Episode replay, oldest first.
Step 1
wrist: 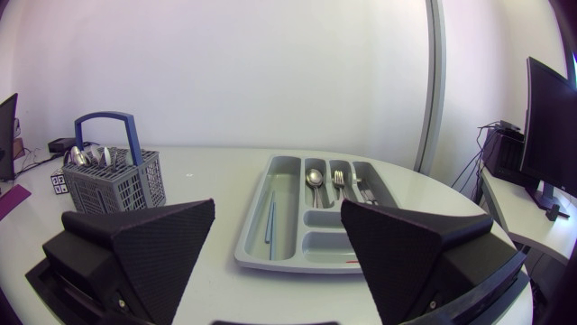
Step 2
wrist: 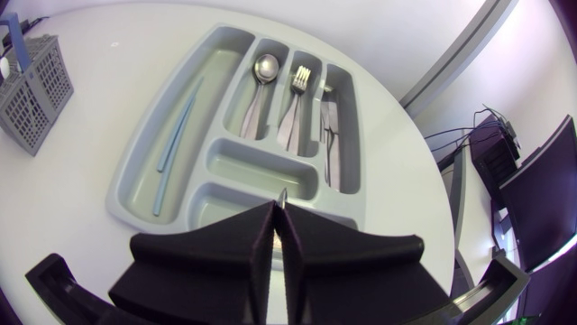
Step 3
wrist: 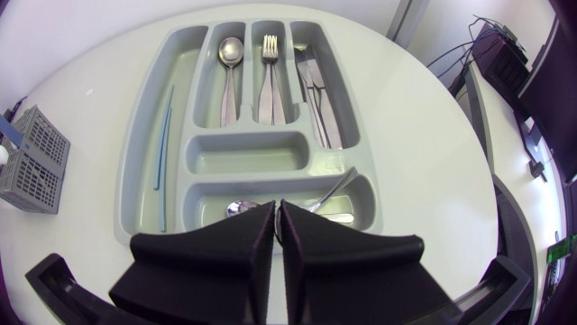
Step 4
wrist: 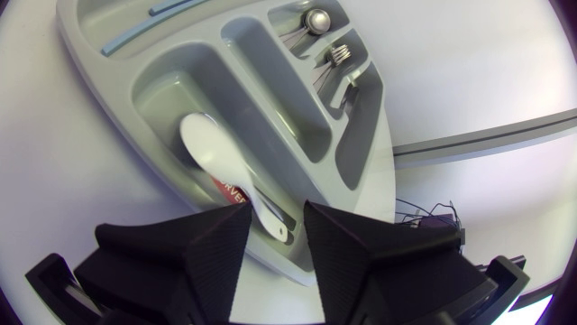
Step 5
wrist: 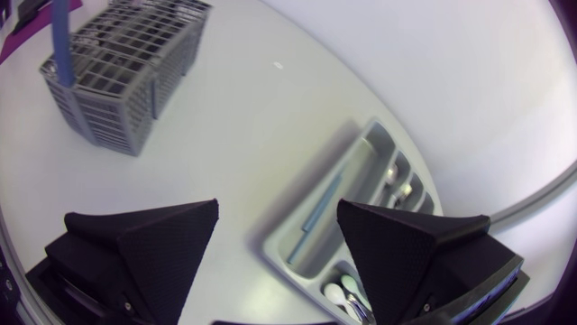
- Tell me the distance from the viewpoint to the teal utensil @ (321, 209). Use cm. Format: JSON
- {"estimate_cm": 30.1}
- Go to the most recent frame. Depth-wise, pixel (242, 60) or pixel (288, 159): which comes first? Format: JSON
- {"estimate": "pixel (288, 159)"}
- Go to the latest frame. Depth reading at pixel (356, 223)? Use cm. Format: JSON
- {"estimate_cm": 8.3}
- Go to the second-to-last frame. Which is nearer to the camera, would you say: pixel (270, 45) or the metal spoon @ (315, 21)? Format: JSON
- {"estimate": "pixel (270, 45)"}
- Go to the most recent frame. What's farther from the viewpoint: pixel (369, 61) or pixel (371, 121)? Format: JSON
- {"estimate": "pixel (369, 61)"}
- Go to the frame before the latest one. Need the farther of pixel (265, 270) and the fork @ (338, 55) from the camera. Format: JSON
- {"estimate": "fork @ (338, 55)"}
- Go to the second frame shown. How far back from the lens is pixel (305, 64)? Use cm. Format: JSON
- {"estimate_cm": 36.8}
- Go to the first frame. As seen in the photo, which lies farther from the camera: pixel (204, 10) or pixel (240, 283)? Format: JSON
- {"estimate": "pixel (204, 10)"}
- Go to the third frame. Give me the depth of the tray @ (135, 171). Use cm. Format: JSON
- {"estimate_cm": 20.2}
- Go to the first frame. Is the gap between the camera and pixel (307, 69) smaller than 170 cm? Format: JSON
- {"estimate": true}
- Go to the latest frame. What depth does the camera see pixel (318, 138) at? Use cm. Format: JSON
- {"estimate_cm": 37.6}
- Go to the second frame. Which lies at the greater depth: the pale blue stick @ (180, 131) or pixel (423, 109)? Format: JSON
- {"estimate": "pixel (423, 109)"}
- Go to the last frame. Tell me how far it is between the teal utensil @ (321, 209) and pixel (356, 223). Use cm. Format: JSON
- {"estimate_cm": 22.7}
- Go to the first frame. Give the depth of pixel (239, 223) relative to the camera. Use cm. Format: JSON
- {"estimate_cm": 36.4}
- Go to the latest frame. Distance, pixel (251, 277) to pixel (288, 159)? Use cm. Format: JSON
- {"estimate_cm": 18.5}
